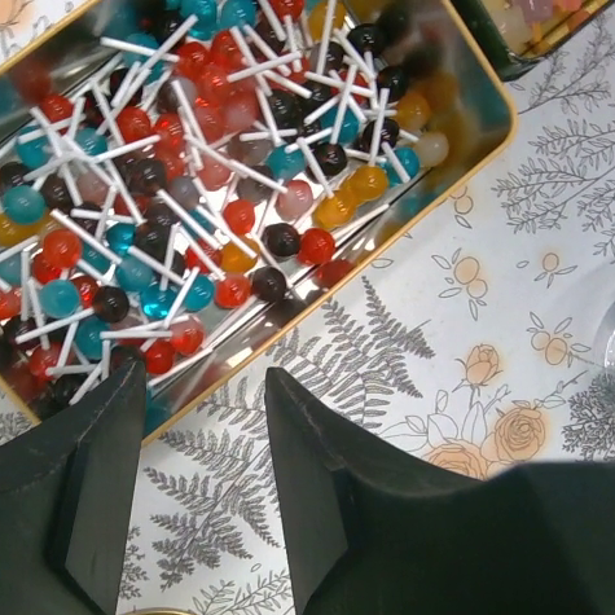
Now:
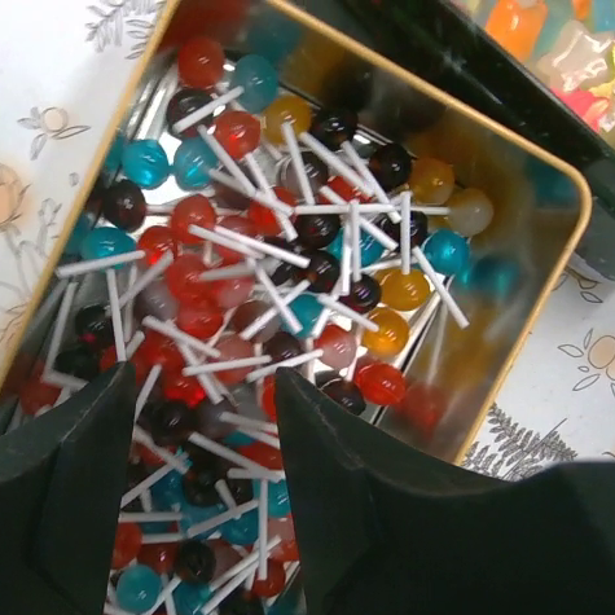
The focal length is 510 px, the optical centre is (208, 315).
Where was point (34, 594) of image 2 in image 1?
on the gripper
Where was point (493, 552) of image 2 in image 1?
on the gripper
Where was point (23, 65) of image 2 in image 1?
out of view
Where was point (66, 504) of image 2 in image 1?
on the gripper
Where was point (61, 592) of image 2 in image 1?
on the gripper
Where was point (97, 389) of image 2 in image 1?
on the gripper
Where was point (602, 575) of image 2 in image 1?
on the gripper
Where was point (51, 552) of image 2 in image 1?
on the gripper
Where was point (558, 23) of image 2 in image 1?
out of view
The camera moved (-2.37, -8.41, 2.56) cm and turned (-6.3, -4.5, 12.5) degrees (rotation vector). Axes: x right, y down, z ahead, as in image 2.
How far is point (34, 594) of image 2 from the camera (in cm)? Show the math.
Same point in image 1: it moves with the camera, so can't triangulate
Estimated depth ~ 7.0 cm
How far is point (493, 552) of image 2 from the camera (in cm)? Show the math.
Same point in image 1: it moves with the camera, so can't triangulate
Estimated depth ~ 4.2 cm
